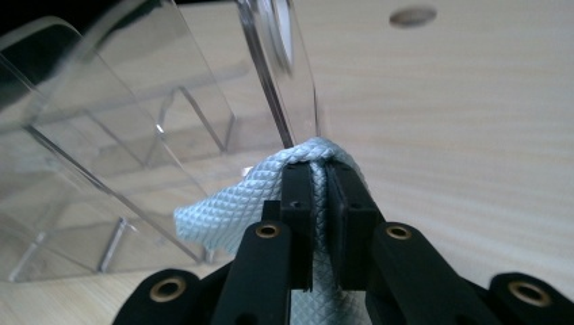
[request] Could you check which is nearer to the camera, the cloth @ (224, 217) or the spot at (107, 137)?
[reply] The cloth @ (224, 217).
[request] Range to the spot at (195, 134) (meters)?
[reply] 0.286 meters.
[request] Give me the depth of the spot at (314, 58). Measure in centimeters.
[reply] 32.2 centimeters.
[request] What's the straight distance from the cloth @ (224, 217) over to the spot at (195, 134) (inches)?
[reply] 7.5 inches.
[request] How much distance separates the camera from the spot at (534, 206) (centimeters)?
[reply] 15.7 centimeters.
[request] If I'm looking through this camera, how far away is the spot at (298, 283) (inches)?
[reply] 3.0 inches.
